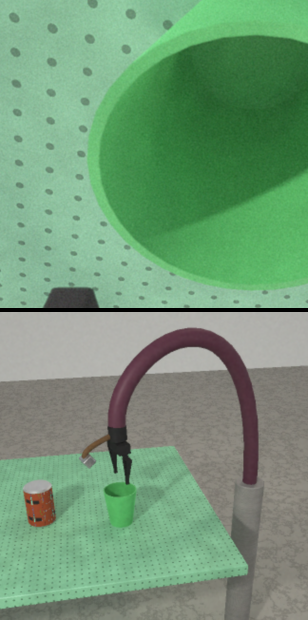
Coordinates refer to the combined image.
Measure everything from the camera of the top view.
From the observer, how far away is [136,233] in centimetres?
13.4

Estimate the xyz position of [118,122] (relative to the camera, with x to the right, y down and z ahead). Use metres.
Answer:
(-0.009, -0.009, 0.124)

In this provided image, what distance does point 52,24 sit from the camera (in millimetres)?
207

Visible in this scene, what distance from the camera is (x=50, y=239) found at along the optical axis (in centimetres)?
28.9

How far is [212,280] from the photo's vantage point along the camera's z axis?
13.8 centimetres

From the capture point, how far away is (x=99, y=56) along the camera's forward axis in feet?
0.692

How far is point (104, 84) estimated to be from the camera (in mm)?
218

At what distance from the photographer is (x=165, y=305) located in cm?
31.0

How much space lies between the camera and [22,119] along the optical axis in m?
0.239

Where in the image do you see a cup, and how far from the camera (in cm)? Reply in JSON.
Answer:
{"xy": [254, 144], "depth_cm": 18.6}
